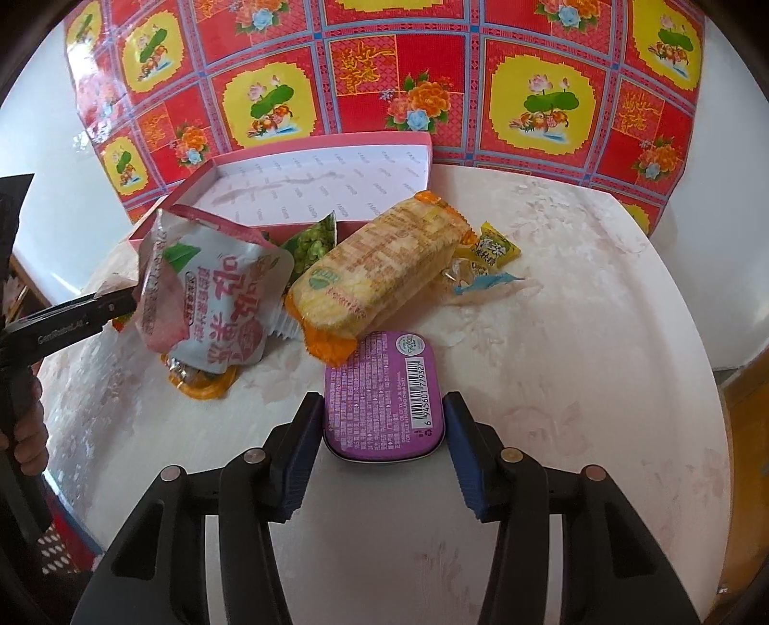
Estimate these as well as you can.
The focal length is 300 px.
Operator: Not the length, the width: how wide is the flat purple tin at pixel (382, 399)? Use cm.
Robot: Approximately 4.6 centimeters.
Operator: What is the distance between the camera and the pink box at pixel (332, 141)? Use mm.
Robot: I'd say 279 millimeters.
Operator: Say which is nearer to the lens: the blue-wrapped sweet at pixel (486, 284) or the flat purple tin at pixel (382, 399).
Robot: The flat purple tin sits closer.
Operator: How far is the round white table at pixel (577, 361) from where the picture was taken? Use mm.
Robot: Approximately 134 millimeters.
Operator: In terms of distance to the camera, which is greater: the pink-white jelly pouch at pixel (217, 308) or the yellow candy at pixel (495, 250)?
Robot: The yellow candy is further away.
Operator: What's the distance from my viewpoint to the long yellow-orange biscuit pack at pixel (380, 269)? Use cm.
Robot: Roughly 12.4 centimeters.
